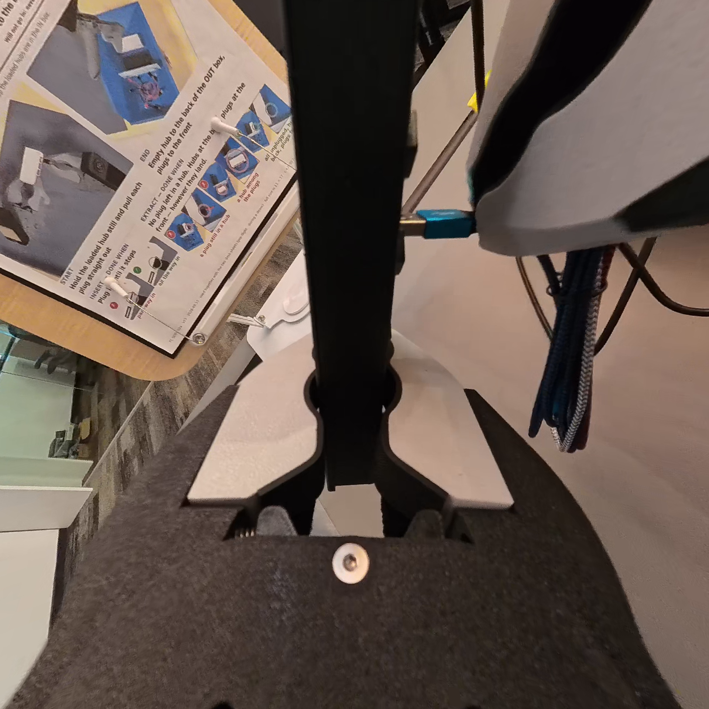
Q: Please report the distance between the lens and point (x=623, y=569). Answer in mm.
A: It's 177 mm away.
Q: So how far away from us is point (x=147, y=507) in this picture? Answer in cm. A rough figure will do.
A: That's 6 cm.
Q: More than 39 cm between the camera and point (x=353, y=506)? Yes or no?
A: No.
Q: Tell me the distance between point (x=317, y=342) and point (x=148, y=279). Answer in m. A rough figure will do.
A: I get 0.29 m.
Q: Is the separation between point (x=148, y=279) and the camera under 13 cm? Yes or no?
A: No.
